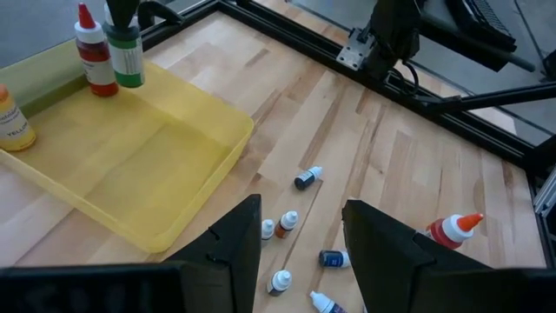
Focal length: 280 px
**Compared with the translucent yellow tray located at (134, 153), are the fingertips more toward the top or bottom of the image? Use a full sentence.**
The fingertips are closer to the bottom edge than the translucent yellow tray located at (134, 153).

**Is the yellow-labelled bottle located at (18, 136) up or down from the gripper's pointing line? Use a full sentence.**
In the gripper frame, pointing straight at the yellow-labelled bottle located at (18, 136) requires the gripper to move down.

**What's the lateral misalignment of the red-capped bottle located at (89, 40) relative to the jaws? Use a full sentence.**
Seen from the wrist camera, the red-capped bottle located at (89, 40) is offset from the fingertips by 0.233 m to the left.

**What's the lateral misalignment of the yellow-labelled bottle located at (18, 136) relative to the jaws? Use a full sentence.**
Seen from the wrist camera, the yellow-labelled bottle located at (18, 136) is offset from the fingertips by 0.293 m to the left.

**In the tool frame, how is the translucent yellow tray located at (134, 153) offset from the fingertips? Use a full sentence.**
Using the gripper's own axes, the move from the fingertips to the translucent yellow tray located at (134, 153) is 0.195 m to the left, 0.058 m down and 0.236 m forward.

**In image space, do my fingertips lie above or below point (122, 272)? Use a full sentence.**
In the image, the fingertips are above point (122, 272).

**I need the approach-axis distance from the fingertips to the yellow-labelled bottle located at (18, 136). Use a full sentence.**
The axial distance from the jaws to the yellow-labelled bottle located at (18, 136) is 0.193 m.

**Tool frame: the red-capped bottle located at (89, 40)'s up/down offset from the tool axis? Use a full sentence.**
The vertical component of the red-capped bottle located at (89, 40)'s offset from the gripper axis, in the wrist image, is 0.075 m up.

